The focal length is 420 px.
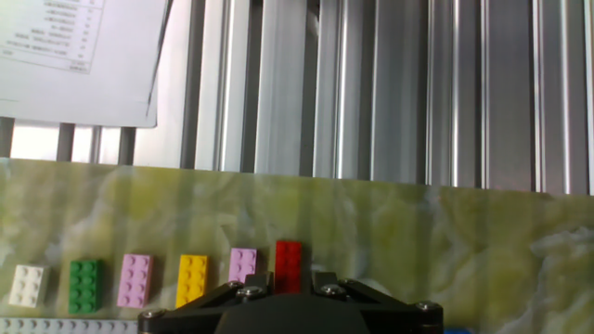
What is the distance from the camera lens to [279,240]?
0.901 ft

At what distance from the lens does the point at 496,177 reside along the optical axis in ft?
0.945

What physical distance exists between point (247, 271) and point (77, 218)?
0.115 meters

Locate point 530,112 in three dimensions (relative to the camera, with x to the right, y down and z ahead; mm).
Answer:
(161, -35, 295)

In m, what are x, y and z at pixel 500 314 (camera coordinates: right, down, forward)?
(0.132, 0.099, 0.276)

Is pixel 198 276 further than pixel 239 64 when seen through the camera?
No

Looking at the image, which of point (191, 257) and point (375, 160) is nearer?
point (191, 257)

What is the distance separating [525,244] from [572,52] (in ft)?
0.467

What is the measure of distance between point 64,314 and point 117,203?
7.5 centimetres

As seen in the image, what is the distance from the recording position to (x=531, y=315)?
277 mm

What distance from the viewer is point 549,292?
0.916 ft

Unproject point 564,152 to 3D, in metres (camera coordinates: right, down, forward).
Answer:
(0.184, -0.007, 0.293)

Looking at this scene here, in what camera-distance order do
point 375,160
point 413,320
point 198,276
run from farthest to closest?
point 375,160 → point 198,276 → point 413,320

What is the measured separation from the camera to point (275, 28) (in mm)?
293

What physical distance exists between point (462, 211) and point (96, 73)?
26.2 centimetres

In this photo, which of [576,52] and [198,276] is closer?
[198,276]

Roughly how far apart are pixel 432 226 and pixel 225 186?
0.463 ft

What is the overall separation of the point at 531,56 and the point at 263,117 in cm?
19.5

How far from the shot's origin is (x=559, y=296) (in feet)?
0.916

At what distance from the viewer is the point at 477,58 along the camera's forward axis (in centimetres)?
29.8

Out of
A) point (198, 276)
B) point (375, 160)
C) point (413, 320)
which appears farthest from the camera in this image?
point (375, 160)

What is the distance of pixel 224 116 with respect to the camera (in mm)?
284

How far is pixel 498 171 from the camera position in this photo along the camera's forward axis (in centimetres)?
28.9
